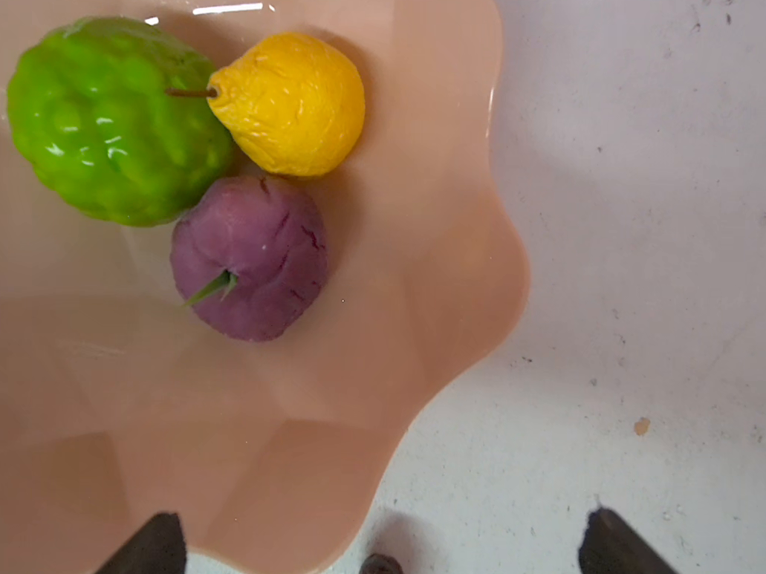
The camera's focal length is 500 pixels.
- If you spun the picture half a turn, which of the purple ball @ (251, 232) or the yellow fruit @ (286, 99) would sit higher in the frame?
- the purple ball
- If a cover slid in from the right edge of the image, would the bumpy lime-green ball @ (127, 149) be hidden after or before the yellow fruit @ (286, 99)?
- after
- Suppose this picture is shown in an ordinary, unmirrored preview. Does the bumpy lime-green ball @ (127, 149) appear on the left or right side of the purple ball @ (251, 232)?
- left
